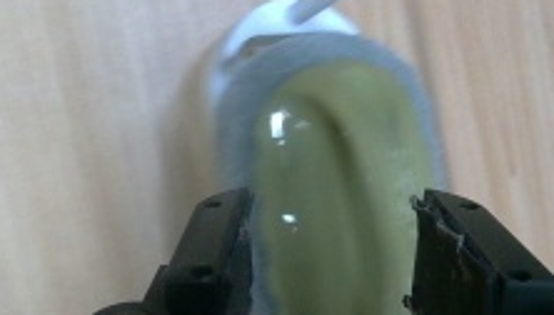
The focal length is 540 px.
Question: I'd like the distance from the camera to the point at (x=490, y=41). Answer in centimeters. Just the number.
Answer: 28.6

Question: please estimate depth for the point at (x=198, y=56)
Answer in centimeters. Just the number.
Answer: 21.1

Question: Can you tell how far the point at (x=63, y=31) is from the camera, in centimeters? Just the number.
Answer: 19.0

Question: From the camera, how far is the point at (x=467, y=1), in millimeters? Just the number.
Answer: 282

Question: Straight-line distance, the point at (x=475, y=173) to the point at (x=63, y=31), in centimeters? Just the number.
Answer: 19.7

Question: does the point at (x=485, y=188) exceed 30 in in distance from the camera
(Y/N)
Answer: N

